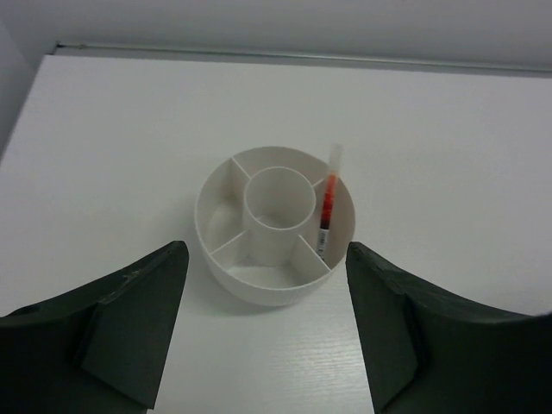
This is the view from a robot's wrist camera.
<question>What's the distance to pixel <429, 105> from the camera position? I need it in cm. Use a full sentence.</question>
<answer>Relative to the camera, pixel <429, 105> sits at a depth of 52.9 centimeters.</answer>
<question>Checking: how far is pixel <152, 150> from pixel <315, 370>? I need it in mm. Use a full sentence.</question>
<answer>The vector from pixel <152, 150> to pixel <315, 370> has a length of 327 millimeters.</answer>
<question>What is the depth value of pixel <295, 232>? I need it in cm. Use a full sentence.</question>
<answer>The range from the camera to pixel <295, 232> is 28.3 centimeters.</answer>
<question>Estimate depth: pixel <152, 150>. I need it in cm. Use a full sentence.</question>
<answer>The distance between the lens and pixel <152, 150> is 43.6 centimeters.</answer>
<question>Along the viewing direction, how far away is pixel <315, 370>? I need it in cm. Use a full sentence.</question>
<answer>Pixel <315, 370> has a depth from the camera of 33.0 centimeters.</answer>
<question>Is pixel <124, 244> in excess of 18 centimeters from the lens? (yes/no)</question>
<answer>Yes.</answer>
